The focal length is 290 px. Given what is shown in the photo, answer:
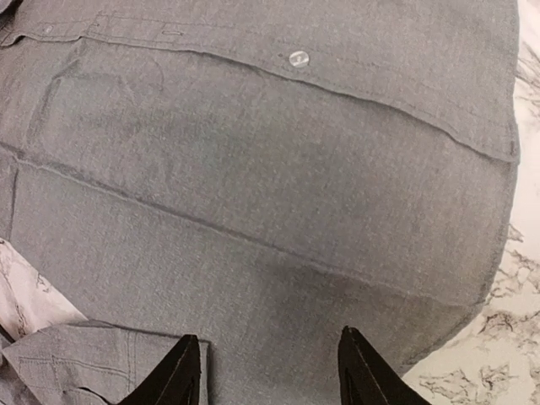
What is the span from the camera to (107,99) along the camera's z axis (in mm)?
174

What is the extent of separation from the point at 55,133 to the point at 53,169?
0.096 feet

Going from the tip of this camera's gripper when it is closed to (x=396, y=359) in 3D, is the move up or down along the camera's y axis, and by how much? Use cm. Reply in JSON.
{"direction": "down", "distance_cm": 3.0}

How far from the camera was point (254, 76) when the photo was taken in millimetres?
158

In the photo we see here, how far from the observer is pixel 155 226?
154mm

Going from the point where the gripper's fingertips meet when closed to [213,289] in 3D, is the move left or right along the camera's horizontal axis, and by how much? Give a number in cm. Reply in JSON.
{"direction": "left", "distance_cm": 2.7}

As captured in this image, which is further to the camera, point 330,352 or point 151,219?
point 151,219

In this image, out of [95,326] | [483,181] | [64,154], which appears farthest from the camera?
[64,154]

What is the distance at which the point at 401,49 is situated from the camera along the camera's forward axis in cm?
14.9

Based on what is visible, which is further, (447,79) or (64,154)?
(64,154)

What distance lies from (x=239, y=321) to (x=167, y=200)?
0.075 meters

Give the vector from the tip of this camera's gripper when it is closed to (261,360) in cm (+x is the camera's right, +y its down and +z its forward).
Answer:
(-0.2, 3.1, 4.1)

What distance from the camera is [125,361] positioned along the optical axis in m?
0.147

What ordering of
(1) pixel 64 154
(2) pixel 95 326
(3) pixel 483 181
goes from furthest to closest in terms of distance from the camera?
(1) pixel 64 154 > (2) pixel 95 326 > (3) pixel 483 181

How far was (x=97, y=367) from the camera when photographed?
149 mm

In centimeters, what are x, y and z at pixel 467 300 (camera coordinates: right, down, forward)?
(10.8, 5.3, 12.1)

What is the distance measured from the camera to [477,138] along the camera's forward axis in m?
0.132

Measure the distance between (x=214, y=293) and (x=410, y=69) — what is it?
168 millimetres

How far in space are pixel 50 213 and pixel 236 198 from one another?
0.141 metres

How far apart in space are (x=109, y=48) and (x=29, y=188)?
12.6cm

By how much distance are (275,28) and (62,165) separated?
17.4cm

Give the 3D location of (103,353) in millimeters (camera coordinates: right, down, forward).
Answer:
(-102, 97, 149)

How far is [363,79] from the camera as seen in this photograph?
0.486 ft

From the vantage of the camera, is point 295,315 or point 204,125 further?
point 204,125

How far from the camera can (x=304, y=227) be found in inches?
5.56

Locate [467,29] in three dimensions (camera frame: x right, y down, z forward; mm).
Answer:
(146, -121, 147)

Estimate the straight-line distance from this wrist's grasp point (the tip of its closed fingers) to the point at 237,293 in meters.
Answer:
0.050
